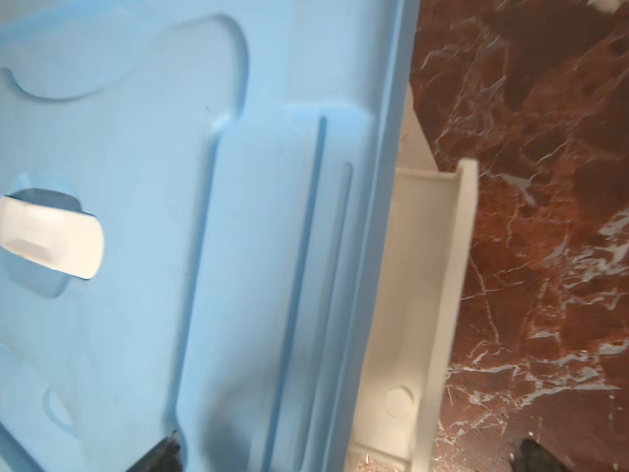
- Suppose the picture is rotated 270 degrees counterclockwise. Is the blue lid located at column 174, row 99 then in the bottom or top half? Format: JSON
- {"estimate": "top"}
- Should a stitched panorama frame go on the left or right edge to reveal more space on the side of the gripper opposite the white handle located at column 55, row 237? Format: JSON
- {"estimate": "right"}
- Which direction, left or right, should a viewer glance to move from the white handle located at column 55, row 237 over to the blue lid located at column 174, row 99 in this picture? Format: JSON
- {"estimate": "right"}
